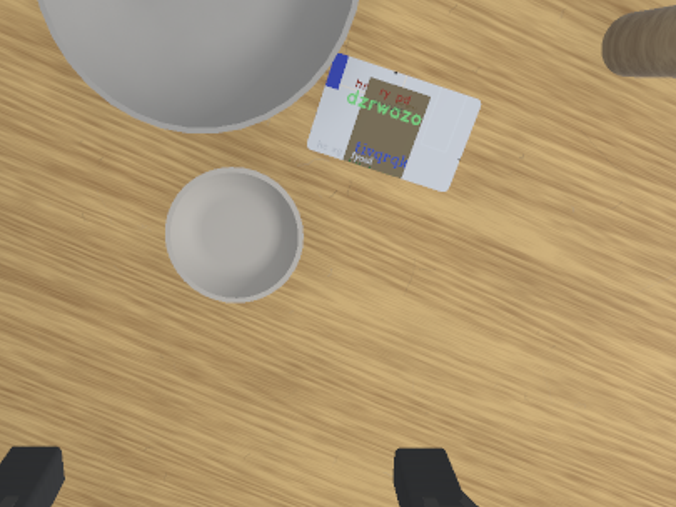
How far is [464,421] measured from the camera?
455mm

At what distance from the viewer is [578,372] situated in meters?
0.451

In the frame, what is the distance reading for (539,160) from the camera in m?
0.416

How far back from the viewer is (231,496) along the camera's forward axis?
1.511ft

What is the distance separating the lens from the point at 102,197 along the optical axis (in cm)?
40.7

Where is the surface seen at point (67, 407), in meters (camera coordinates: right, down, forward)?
(-0.175, 0.100, 0.438)

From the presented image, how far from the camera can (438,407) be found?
1.483 ft

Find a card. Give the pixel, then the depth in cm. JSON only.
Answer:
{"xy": [393, 122], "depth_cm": 40.5}

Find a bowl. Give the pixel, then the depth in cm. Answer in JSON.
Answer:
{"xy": [234, 234], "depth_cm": 41.2}

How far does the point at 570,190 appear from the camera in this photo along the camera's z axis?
42.2 centimetres

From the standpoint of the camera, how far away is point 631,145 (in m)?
0.417

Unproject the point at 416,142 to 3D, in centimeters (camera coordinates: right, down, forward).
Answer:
(4.4, -6.2, 40.9)
